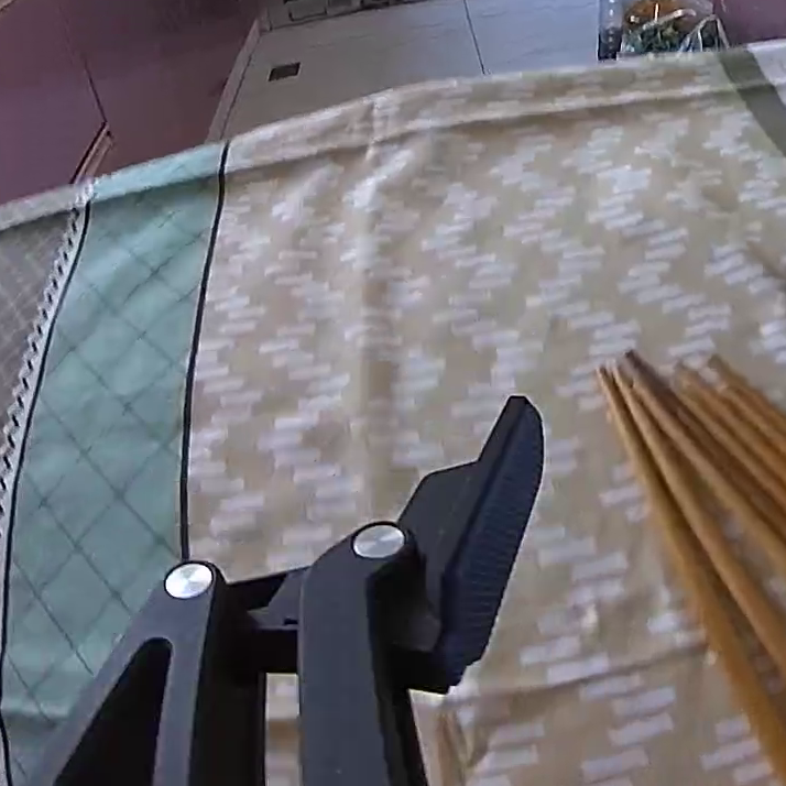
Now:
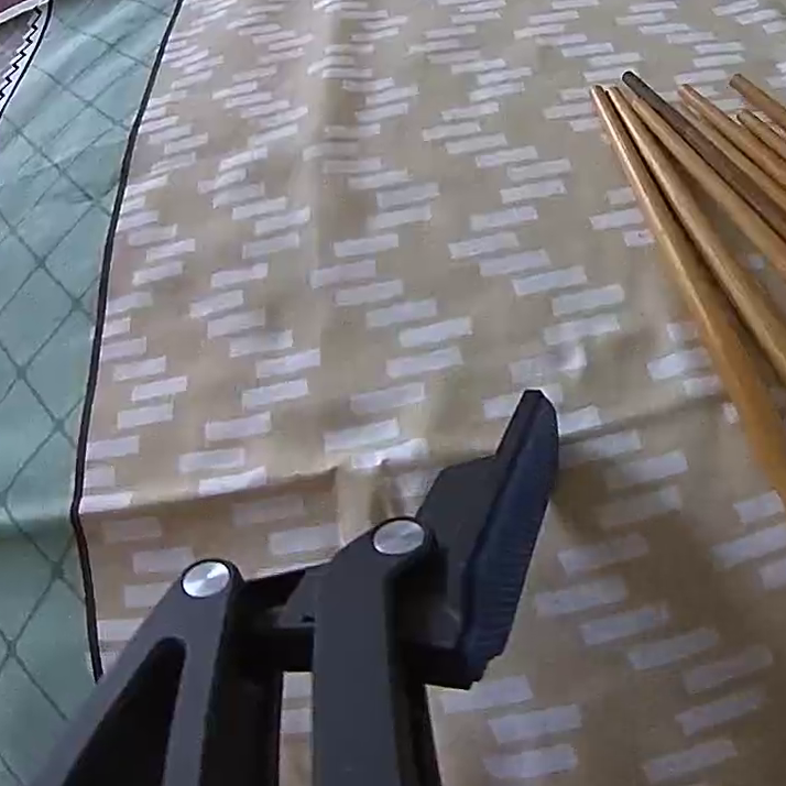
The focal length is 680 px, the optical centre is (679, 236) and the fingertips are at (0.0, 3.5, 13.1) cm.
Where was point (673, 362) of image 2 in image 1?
[666, 619]
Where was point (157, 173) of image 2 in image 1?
[218, 423]
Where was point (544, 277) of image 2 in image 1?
[563, 548]
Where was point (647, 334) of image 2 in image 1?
[646, 596]
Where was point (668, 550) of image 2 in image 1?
[662, 760]
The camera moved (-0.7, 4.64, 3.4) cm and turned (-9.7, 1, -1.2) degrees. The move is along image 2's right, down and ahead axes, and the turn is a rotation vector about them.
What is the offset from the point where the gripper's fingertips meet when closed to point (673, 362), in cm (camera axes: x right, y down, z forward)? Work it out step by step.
In image 1: (666, 619)
Lens distortion: too large to triangulate
Estimated depth ~ 13.9 cm
Right of the camera = (x - centre x) * depth / focal length = (673 - 679) * 13.9 / 680 = -0.1 cm
Down from the camera = (y - centre y) * depth / focal length = (362 - 236) * 13.9 / 680 = 2.6 cm
From the fingertips = (right, down, depth) - fingertips = (-0.1, 2.6, 13.9) - (0.0, 3.5, 13.1) = (-0.1, -0.9, 0.8) cm
If I closed now, would that point be between the fingertips? maybe
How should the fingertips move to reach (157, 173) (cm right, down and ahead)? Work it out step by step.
In image 1: (218, 423)
Lens distortion: too large to triangulate
Estimated depth ~ 15.3 cm
Right of the camera ~ -15.1 cm
Down from the camera ~ -1.8 cm
From the fingertips = (right, down, depth) - fingertips = (-15.1, -1.8, 15.3) - (0.0, 3.5, 13.1) = (-15.1, -5.3, 2.2) cm
If I closed now, would that point be between the fingertips? no
